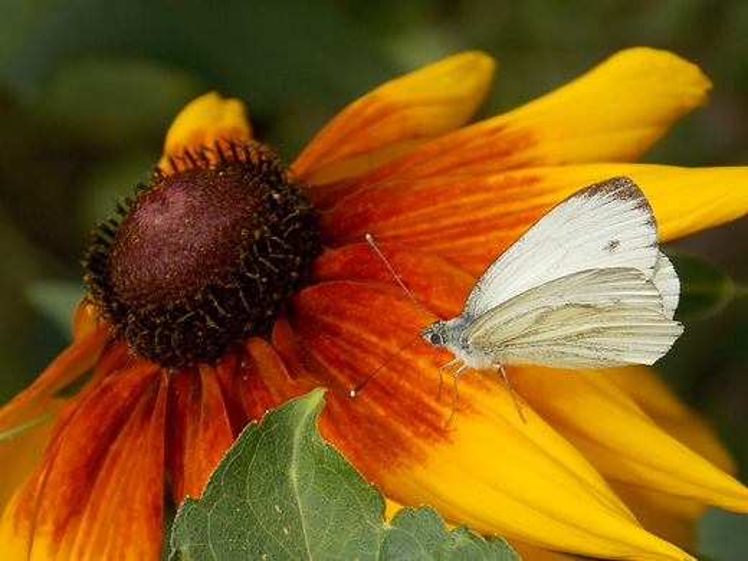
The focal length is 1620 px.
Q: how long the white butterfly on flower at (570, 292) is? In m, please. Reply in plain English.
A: The length of the white butterfly on flower at (570, 292) is about 0.034 m.
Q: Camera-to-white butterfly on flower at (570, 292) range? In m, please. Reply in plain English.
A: The range from the camera to the white butterfly on flower at (570, 292) is 0.165 m.
